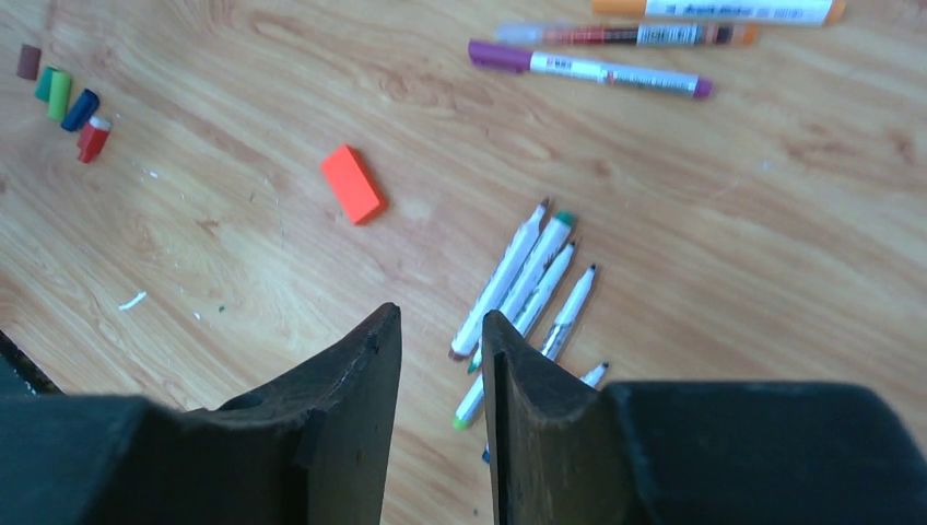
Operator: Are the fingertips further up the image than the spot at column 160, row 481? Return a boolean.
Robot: True.
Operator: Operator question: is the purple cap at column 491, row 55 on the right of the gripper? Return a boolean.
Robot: True
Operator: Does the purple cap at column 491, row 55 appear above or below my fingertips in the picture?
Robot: Above.
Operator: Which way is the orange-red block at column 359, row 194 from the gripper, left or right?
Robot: Left.
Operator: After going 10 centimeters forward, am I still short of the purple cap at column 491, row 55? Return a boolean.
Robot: True
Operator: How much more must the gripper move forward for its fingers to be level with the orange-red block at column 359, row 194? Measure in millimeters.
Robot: Approximately 148 millimeters.
